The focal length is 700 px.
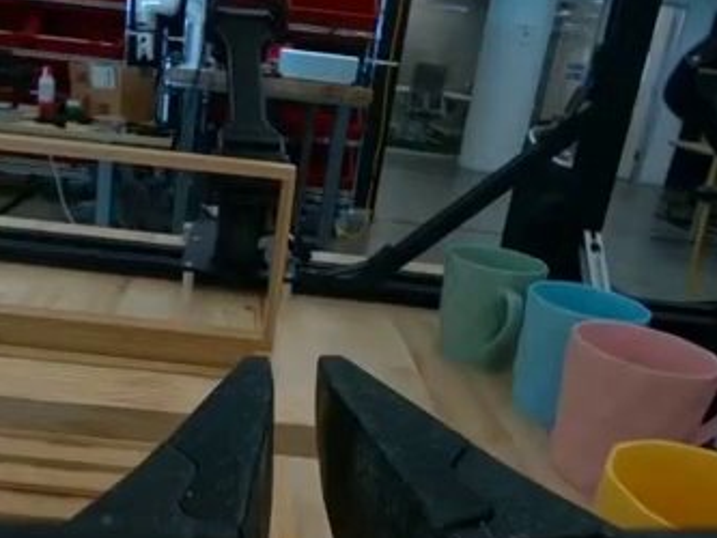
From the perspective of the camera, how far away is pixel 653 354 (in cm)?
51.8

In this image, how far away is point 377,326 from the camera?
72.2cm

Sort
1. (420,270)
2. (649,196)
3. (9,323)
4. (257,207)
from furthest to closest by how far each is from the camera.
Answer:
(649,196)
(420,270)
(257,207)
(9,323)

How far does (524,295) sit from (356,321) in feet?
0.55

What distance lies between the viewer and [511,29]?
4521mm

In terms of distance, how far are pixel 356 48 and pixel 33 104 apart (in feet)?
5.21

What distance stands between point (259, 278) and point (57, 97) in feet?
8.96

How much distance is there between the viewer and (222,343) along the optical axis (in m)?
0.56

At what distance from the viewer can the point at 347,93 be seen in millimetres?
2783

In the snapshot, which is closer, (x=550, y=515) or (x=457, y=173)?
(x=550, y=515)

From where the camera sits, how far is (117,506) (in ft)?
0.19

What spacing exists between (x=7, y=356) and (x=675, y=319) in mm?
671

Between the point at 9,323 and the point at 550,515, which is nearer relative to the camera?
the point at 550,515

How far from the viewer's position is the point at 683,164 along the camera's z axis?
15.130 ft

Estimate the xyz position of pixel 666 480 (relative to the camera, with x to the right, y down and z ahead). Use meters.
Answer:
(0.142, 0.100, 0.352)

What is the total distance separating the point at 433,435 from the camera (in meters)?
0.08

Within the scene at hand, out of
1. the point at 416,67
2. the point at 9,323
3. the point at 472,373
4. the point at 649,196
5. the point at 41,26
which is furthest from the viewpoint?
the point at 649,196

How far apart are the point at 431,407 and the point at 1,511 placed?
331mm

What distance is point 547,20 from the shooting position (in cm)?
453.6

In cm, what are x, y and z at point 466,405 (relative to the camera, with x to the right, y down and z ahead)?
(8.4, 11.0, 58.2)

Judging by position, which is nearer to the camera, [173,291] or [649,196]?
[173,291]

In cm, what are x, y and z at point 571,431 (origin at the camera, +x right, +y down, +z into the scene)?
(13.9, 10.9, 49.2)

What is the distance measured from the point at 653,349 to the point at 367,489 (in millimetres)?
482
